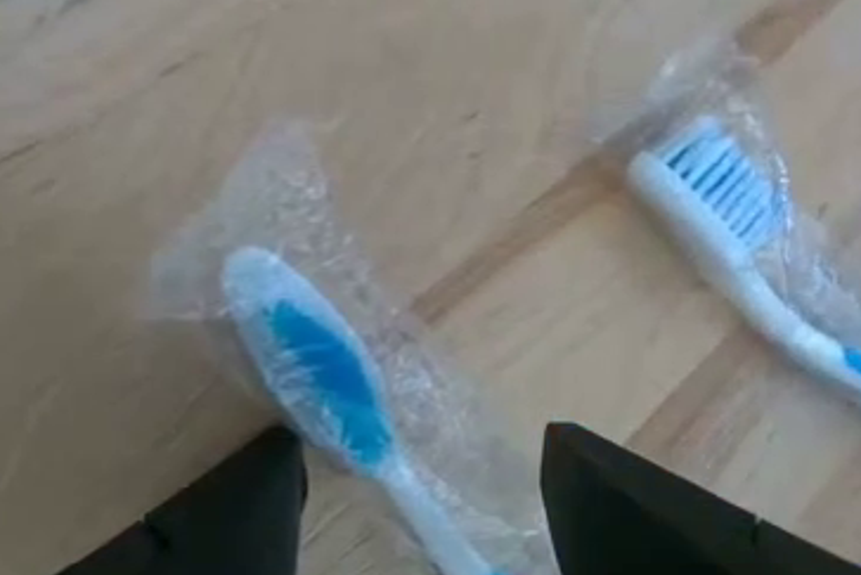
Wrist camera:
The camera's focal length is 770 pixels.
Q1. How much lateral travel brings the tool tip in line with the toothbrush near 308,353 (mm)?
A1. left 15

